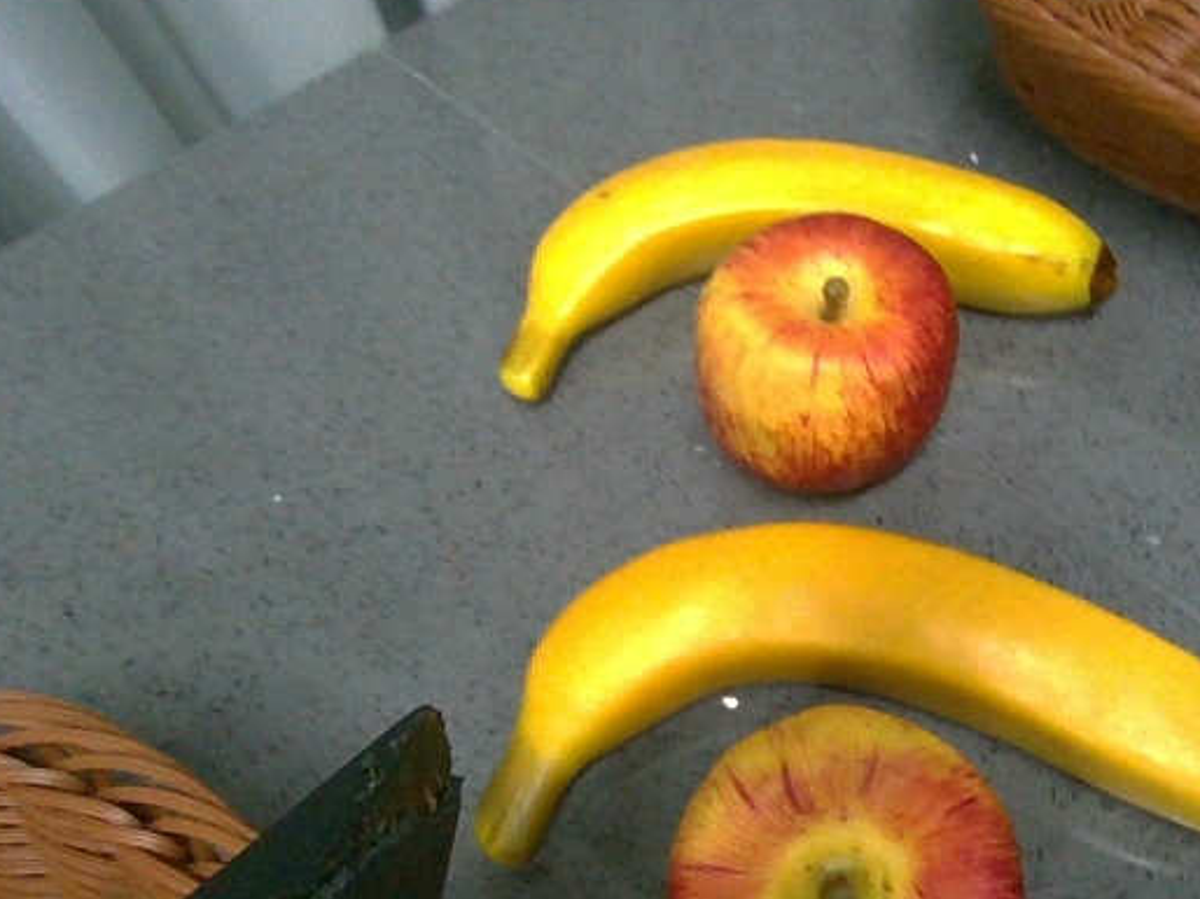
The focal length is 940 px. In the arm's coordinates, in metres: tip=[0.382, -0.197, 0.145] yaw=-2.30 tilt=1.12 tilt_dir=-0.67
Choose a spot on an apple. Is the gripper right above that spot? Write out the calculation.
Apple: pixel (846, 886)
Where the gripper would land: (831, 877)
Error right in the image ≈ 0.003 m
Error up in the image ≈ -0.002 m
Image right, in the arm's axes = (cos(yaw), sin(yaw)) = (cos(-2.30), sin(-2.30)) = (-0.666, -0.746)
Image up, in the arm's axes = (-sin(yaw), cos(yaw)) = (0.746, -0.666)
Move = error right × image right + error up × image up = 0.003 × (-0.666, -0.746) + (-0.002) × (0.746, -0.666) = (-0.003, -0.001) m
Goal = tip + move = (0.382, -0.197) + (-0.003, -0.001) = (0.379, -0.198) m
Distance to move = √((-0.003)² + (-0.001)²) = 0.003 m
Lined up (within 0.02 m)? 0.003 < 0.02, so yes
